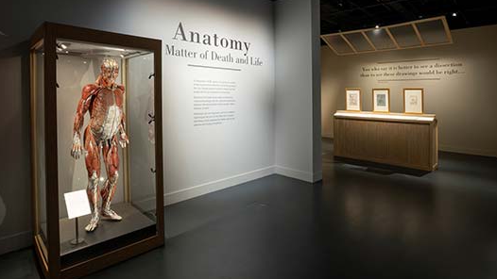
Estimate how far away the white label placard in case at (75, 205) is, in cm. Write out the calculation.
Edges: (74, 191), (80, 217)
Physical size: about 23.6 cm
Apparent size = sqrt((80 - 74)^2 + (217 - 191)^2) = 27 px
Focal length: about 300 px
Distance from the camera = focal length * physical size / apparent size = 300 * 23.6 / 27 = 262.2 cm
